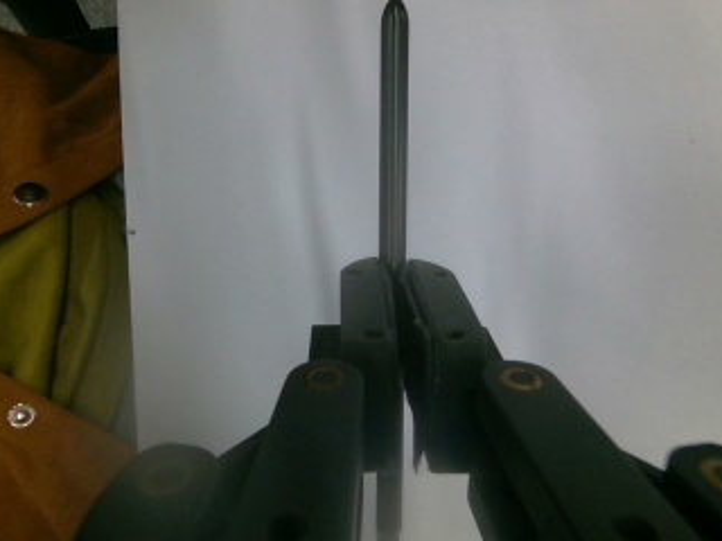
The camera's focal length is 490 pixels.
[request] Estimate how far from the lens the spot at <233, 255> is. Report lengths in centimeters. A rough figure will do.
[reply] Depth: 19 cm.
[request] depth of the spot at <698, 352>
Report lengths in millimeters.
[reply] About 180 mm from the camera.
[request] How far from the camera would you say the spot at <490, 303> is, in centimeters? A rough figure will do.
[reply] 18 cm, roughly.
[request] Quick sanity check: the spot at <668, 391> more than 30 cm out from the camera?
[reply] No
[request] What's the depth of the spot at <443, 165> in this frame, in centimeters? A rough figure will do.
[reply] Somewhere near 19 cm.
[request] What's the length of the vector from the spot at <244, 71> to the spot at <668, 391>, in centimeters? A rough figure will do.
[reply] approx 20 cm
